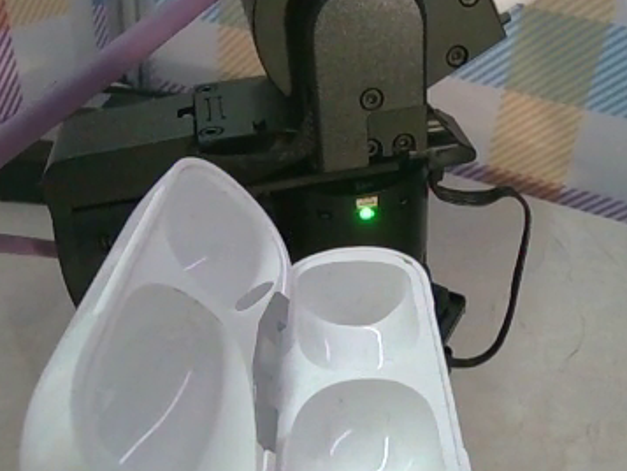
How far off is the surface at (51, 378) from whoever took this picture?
~5.6 cm
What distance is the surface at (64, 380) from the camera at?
~5.4 cm
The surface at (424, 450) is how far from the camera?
~6.7 cm
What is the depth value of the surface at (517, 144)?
~74.8 cm
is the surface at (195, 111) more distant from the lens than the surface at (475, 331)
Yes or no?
no
